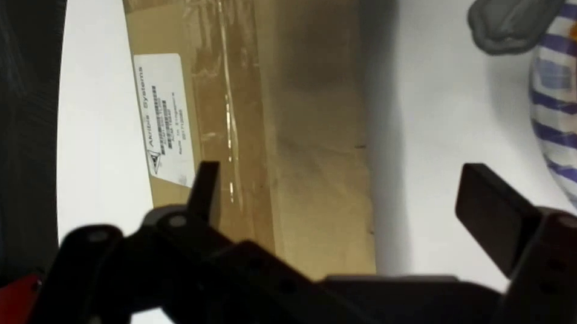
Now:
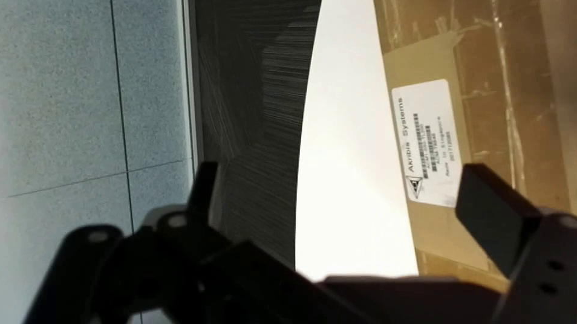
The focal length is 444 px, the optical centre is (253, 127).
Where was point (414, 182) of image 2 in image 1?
[154, 157]
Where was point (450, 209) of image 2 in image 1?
[184, 187]
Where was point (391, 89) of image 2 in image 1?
[133, 56]
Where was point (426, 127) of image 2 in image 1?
[163, 101]
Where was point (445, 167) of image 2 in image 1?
[178, 145]
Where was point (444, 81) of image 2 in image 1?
[177, 55]
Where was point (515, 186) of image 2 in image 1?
[231, 170]
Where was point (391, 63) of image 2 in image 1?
[133, 26]
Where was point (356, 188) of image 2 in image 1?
[115, 152]
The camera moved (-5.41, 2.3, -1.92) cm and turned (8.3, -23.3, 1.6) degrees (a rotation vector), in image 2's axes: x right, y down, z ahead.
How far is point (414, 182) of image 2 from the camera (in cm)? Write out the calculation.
Same point in image 1: (154, 157)
Lens distortion: small
Corrected for the turn = (154, 157) rotated by (-8.3, 23.3, -1.6) degrees = (339, 223)
Parallax in x = 339 - 414 = -75 px
Pixels from centre = 339 - 253 = 86 px
Depth = (focal length * move right - pixels from centre * move ahead) / parallax = (444 * (-5.41) - 86 * (-1.92)) / (-75) = (-2402.04 - (-165.12)) / (-75) = -2236.92 / (-75) = 29.8 cm
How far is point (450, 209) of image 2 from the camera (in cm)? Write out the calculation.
Same point in image 1: (184, 187)
Lens distortion: small
Corrected for the turn = (184, 187) rotated by (-8.3, 23.3, -1.6) degrees = (371, 257)
Parallax in x = 371 - 450 = -79 px
Pixels from centre = 371 - 253 = 118 px
Depth = (focal length * move right - pixels from centre * move ahead) / parallax = (444 * (-5.41) - 118 * (-1.92)) / (-79) = (-2402.04 - (-226.56)) / (-79) = -2175.48 / (-79) = 27.5 cm
